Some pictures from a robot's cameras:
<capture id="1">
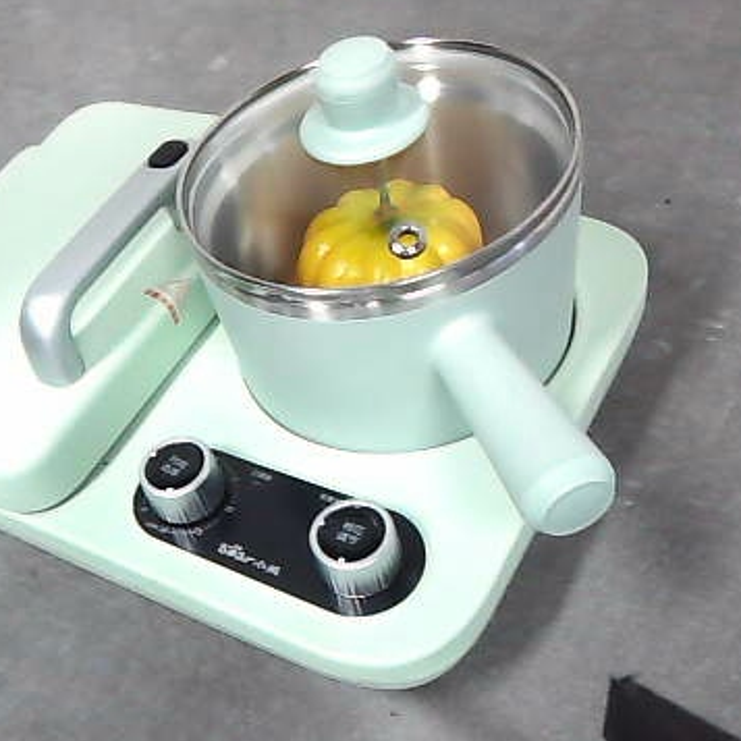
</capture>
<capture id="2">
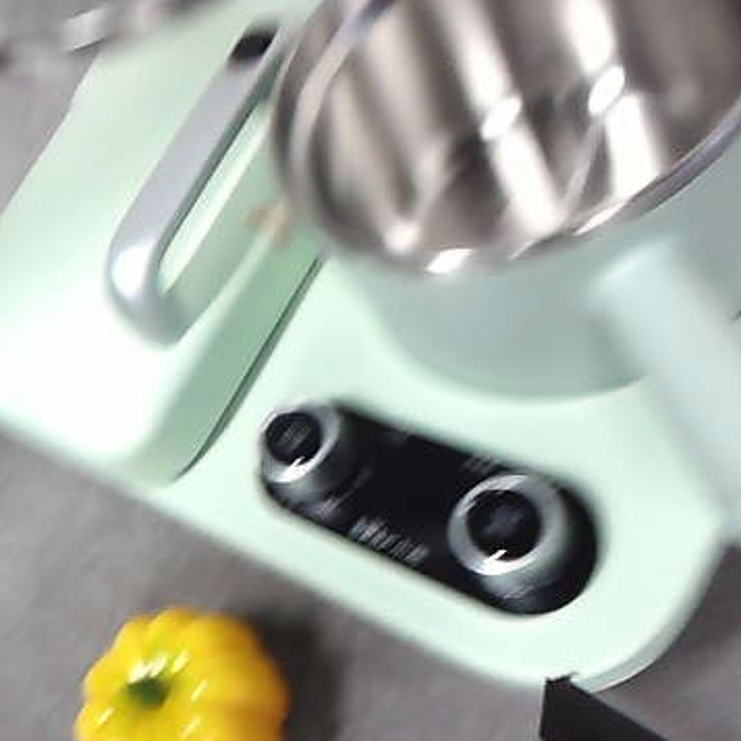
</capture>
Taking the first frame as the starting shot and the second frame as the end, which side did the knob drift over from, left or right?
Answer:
left
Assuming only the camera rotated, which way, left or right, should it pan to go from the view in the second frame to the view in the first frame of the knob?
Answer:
right
